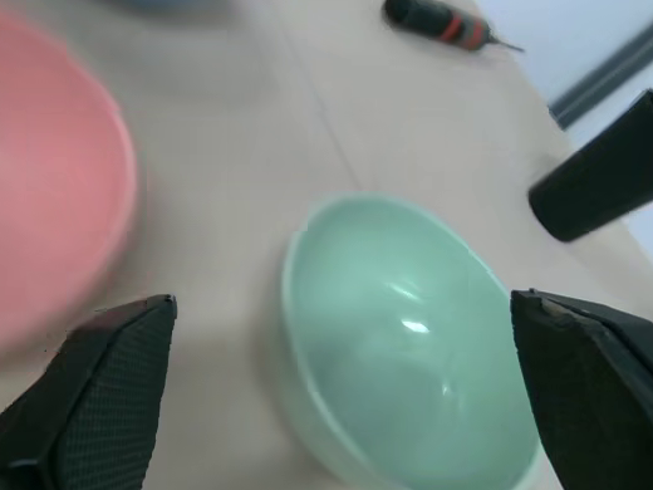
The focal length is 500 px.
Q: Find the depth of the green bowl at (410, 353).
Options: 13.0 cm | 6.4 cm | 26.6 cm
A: 26.6 cm
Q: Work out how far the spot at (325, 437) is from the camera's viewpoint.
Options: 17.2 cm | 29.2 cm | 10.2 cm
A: 17.2 cm
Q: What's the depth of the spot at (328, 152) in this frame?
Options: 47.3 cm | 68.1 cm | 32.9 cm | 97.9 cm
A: 32.9 cm
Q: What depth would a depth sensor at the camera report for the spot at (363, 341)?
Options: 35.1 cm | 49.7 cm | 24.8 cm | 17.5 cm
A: 24.8 cm
